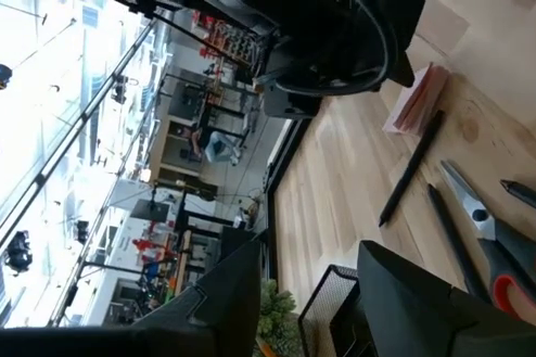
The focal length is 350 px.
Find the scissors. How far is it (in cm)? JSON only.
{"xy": [522, 258], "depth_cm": 24.0}
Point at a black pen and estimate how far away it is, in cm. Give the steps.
Position in the image: (435, 124)
Opposite edges: (379, 226), (442, 110)
Span in pixels = √((442 - 379)² + (226 - 110)²) = 132 px
Real span ≈ 14.4 cm
Depth = focal length × real span / span in pixels = 350 × 14.4 / 132 = 38.2 cm
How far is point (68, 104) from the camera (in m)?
4.224
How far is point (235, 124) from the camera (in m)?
5.582
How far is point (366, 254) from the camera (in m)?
0.098
